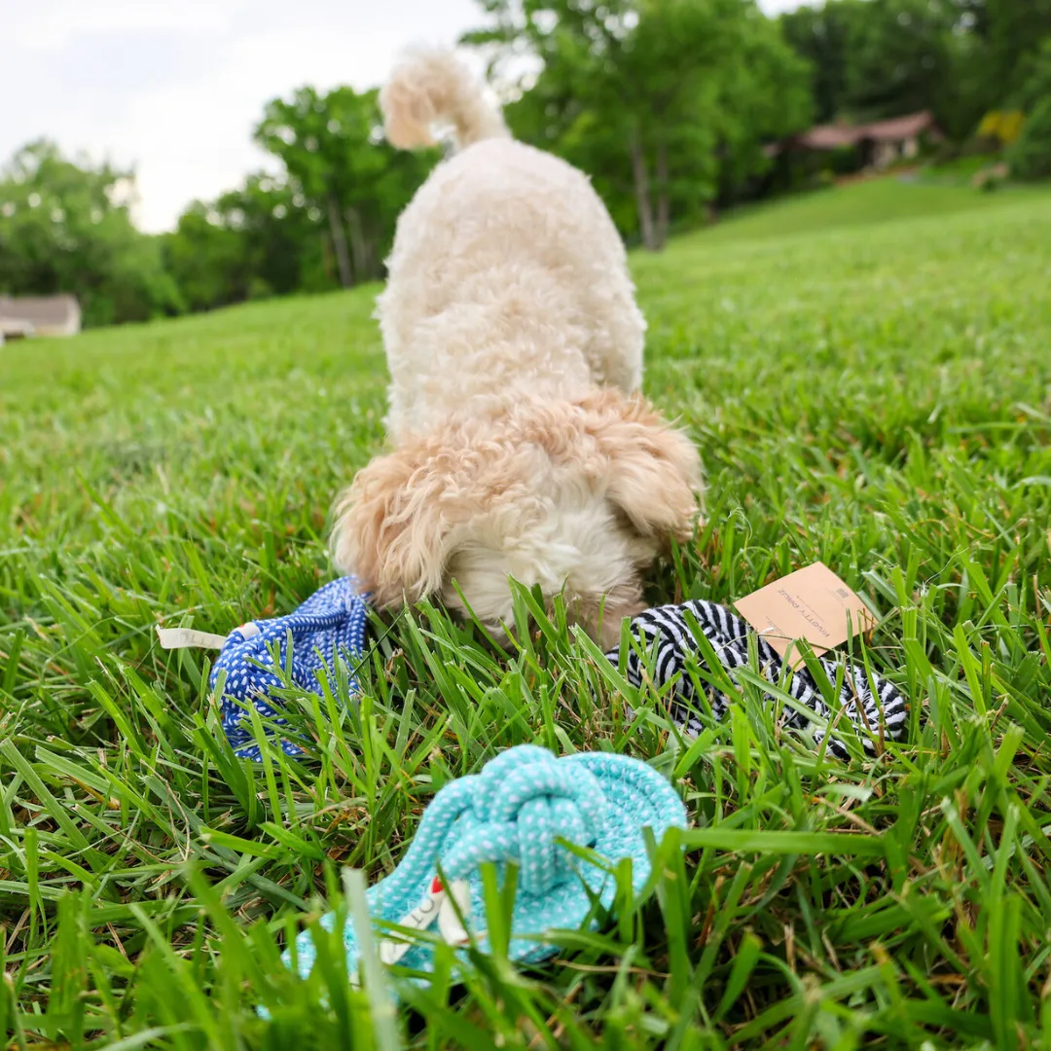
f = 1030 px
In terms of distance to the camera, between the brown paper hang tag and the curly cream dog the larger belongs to the curly cream dog.
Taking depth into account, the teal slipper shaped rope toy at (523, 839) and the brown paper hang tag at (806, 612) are 0.262 metres apart.
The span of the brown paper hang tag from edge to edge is 0.057 metres.
